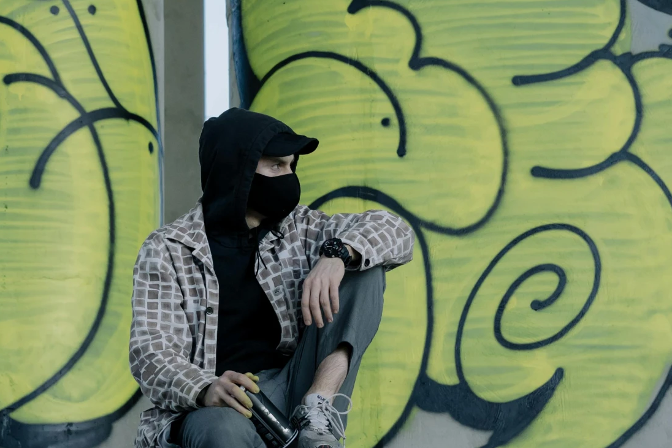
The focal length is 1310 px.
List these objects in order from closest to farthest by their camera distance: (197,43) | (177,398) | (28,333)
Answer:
(177,398)
(28,333)
(197,43)

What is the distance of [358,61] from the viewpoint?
7.04 meters

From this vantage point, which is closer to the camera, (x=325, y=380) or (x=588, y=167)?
(x=325, y=380)

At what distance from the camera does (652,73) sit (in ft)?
23.4

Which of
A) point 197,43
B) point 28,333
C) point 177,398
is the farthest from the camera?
point 197,43

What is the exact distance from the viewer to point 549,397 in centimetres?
673

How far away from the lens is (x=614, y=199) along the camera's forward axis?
6.96 metres

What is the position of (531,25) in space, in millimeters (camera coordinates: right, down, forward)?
(1036, -1058, 7110)

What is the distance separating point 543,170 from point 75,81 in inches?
97.4

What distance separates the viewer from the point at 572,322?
681 centimetres

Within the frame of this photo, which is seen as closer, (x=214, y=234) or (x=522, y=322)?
(x=214, y=234)

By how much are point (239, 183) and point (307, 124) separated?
297cm

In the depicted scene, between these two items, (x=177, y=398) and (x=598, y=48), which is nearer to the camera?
(x=177, y=398)

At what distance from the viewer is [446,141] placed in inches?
274

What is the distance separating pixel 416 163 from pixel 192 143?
508cm

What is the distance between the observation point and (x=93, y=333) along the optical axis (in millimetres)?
6479

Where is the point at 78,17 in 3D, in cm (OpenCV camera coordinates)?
(-134, -108, 675)

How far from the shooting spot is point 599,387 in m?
6.76

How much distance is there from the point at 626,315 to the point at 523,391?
0.66 meters

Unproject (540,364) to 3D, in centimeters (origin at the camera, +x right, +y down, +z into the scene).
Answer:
(102, 71, 676)

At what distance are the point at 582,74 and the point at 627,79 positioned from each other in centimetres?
24

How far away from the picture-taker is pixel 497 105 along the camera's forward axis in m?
7.01

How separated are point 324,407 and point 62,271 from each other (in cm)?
298
